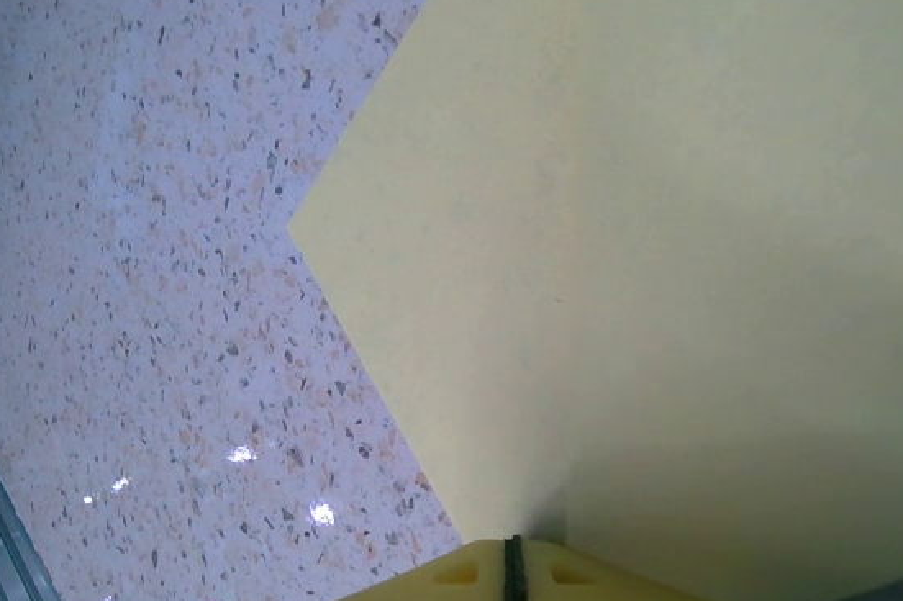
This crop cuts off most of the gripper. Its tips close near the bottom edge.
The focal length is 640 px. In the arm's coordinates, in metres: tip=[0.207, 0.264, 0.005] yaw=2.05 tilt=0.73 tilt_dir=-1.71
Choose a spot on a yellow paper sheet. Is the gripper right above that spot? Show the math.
Yellow paper sheet: pixel (659, 233)
Where the gripper would land: (526, 569)
Gap right in the image ≈ 0.020 m
Gap up in the image ≈ 0.048 m
Image right, in the arm's axes = (cos(yaw), sin(yaw)) = (cos(2.05), sin(2.05)) = (-0.461, 0.887)
Image up, in the arm's axes = (-sin(yaw), cos(yaw)) = (-0.887, -0.461)
Move = gap right * image right + gap up * image up = 0.020 * (-0.461, 0.887) + 0.048 * (-0.887, -0.461) = (-0.052, -0.004) m
Goal = tip + move = (0.207, 0.264) + (-0.052, -0.004) = (0.155, 0.260) m
Length of the move = sqrt((-0.052)^2 + (-0.004)^2) = 0.052 m
Lined up (within 0.02 m)? 0.052 >= 0.02, so no
